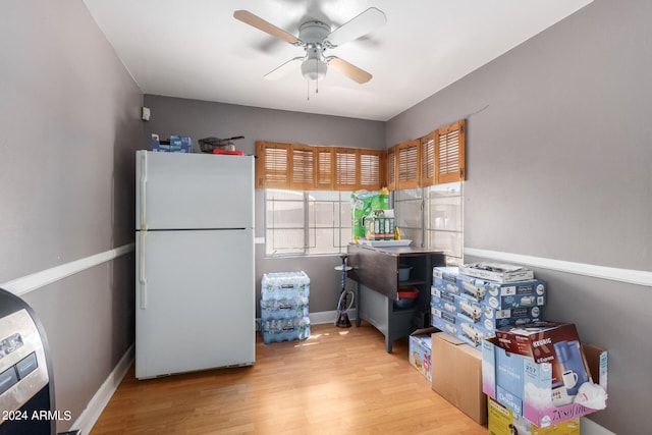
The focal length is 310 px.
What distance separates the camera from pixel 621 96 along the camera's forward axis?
1.59 m

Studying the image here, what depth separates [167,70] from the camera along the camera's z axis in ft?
8.46

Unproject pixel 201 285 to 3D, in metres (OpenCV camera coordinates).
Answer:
(-0.97, 0.53, 2.41)

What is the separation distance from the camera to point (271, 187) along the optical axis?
3471 millimetres

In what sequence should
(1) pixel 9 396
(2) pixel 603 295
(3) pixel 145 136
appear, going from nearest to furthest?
(1) pixel 9 396 < (2) pixel 603 295 < (3) pixel 145 136

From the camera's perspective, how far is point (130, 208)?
2.66 m

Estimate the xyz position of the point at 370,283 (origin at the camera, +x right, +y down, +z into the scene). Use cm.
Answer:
(43, 64, 300)

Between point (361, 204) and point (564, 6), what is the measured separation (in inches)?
89.3

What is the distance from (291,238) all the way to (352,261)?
2.48 feet

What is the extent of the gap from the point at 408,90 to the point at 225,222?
2.09 meters

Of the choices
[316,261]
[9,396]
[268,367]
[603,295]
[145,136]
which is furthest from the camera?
[316,261]

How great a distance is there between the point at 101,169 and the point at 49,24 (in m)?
0.86

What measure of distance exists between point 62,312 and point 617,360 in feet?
9.32

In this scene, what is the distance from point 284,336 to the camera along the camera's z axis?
10.2ft

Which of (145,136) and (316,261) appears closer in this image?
(145,136)

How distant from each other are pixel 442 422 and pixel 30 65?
9.08 feet

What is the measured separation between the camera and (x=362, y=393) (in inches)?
85.7

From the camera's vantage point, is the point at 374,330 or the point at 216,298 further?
the point at 374,330

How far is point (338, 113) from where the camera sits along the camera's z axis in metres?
3.65

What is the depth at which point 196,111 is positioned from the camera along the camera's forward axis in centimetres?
321

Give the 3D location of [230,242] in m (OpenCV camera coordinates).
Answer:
(-0.77, 0.20, 2.49)

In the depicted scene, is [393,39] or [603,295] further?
[393,39]

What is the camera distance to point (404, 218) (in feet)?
12.1
